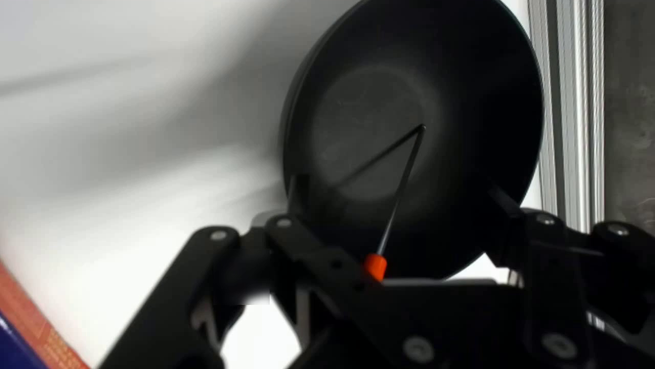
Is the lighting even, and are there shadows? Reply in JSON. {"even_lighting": false, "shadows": true}
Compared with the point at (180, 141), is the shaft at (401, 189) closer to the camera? No.
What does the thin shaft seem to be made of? It seems to be made of metal.
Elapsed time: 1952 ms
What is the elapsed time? The elapsed time is 1952 ms.
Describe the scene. A round black bowl or pan sits on a white surface, with a thin dark shaft with an orange end lying in or over it. Black gripper parts with visible screws fill the lower part of the view. A ridged, silvery strip runs along the right, and something orange and blue shows at the lower left.
